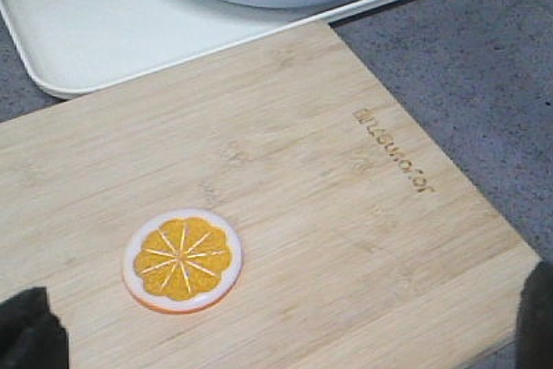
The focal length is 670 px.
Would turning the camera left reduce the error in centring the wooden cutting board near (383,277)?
no
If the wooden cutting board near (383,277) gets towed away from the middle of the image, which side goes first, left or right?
right
